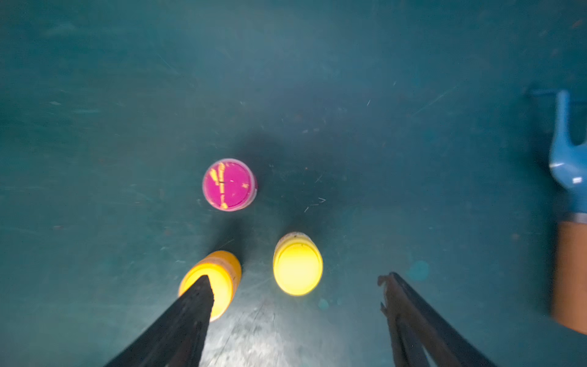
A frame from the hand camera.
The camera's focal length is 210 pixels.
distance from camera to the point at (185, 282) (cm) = 13.1
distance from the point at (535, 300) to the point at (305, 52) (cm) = 30.1
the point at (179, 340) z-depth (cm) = 7.4
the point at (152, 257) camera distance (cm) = 16.3
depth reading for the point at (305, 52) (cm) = 20.3
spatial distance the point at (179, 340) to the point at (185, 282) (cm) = 6.5
